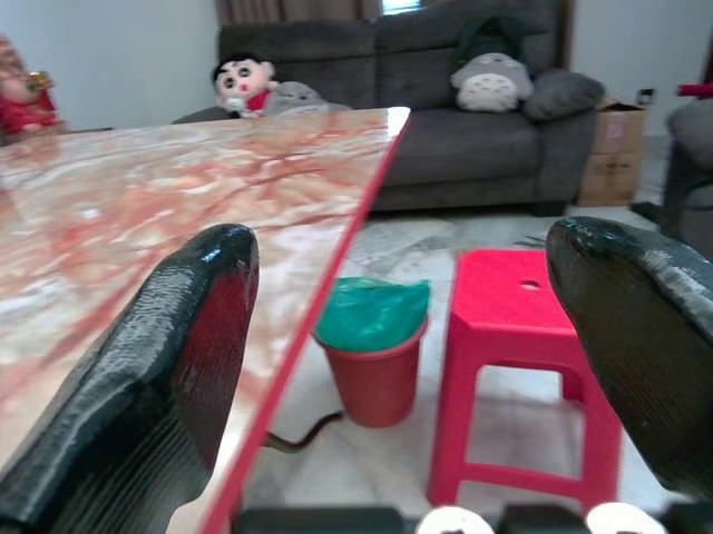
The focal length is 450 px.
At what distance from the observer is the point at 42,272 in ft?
1.20

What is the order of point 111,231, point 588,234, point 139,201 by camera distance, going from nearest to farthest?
point 588,234
point 111,231
point 139,201

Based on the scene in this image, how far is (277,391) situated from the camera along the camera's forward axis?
0.779ft

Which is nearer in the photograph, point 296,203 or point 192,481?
point 192,481

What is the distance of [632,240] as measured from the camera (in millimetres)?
75

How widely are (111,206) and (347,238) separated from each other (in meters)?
0.29

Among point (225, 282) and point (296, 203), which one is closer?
point (225, 282)

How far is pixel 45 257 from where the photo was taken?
1.276ft

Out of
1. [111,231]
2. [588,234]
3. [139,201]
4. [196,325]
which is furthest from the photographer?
[139,201]

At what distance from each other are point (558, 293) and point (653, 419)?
34mm

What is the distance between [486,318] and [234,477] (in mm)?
596

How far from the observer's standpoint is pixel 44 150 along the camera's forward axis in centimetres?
79.9

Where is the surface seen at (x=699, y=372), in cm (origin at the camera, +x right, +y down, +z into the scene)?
(4.7, 1.5, 6.1)

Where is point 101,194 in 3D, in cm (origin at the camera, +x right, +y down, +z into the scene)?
(-30.4, -8.1, 54.0)

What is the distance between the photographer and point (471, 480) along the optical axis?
80.9cm

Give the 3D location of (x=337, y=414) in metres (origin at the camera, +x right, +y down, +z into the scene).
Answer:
(-0.041, 0.362, 1.060)

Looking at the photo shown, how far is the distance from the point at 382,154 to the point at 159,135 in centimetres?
46.5

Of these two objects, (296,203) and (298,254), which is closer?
(298,254)

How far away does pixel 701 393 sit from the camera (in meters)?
0.06

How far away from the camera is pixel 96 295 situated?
326 millimetres

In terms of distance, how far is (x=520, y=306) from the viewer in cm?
74.6

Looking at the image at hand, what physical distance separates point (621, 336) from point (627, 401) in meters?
0.01

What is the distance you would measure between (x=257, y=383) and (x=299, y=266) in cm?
12.3
